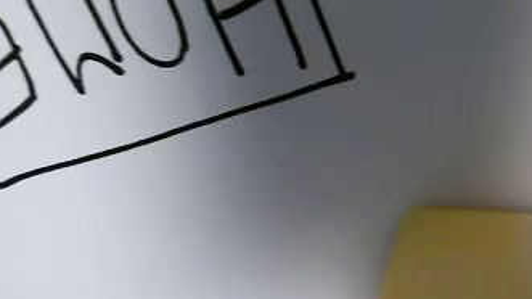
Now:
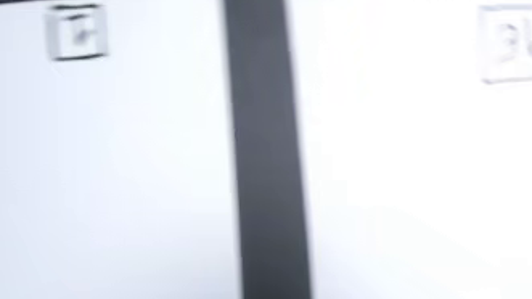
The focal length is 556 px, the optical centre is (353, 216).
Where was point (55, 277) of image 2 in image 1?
out of view
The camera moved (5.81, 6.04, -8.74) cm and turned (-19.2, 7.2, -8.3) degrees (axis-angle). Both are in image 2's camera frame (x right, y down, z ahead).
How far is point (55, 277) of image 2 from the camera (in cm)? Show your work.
In image 1: out of view, so can't triangulate
Depth ≈ 17.4 cm
